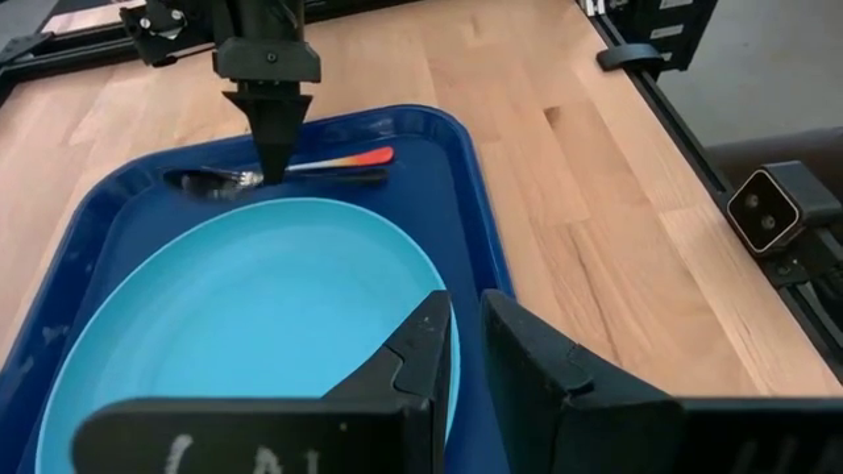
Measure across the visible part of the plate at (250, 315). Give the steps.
Real size ≈ 24.0 cm
Edges: (61, 369), (427, 256)
Size in pixels = √((427 − 61)² + (369 − 256)²) = 383 px
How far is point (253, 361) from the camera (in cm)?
28.4
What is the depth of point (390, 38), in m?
0.495
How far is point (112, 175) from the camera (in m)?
0.385
